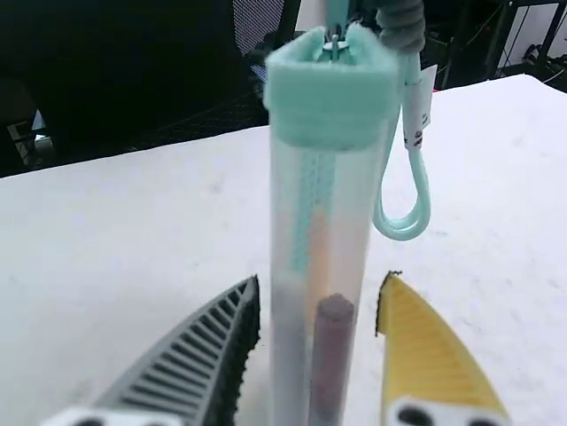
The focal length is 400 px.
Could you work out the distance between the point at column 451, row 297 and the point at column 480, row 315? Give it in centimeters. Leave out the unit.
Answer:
2.3
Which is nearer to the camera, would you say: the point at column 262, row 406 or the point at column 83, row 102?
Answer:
point at column 262, row 406
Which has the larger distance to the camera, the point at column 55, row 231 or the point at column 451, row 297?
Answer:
point at column 55, row 231
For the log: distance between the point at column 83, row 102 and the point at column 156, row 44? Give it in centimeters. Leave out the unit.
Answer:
13.5
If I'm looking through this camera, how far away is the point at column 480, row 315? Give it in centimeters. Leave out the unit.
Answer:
29.3
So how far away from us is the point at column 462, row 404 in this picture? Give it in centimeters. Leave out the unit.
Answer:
7.6
